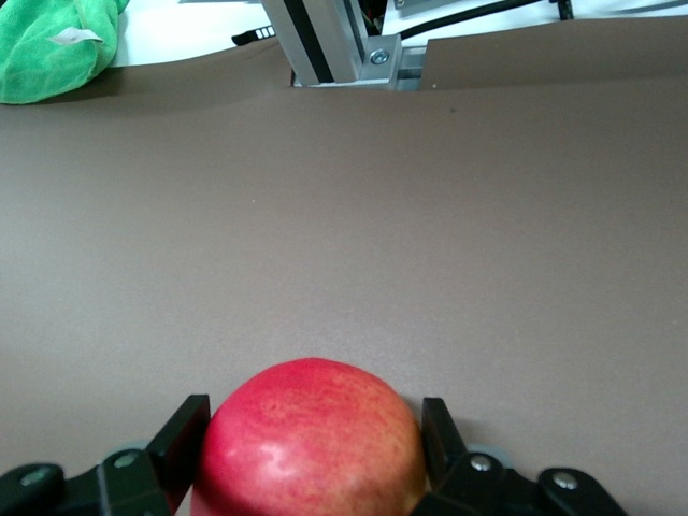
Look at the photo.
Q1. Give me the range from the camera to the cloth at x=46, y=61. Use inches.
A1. 15.3

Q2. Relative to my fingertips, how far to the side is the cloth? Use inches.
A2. 10.6 to the left

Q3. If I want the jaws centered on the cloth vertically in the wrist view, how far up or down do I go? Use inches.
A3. 8.6 up

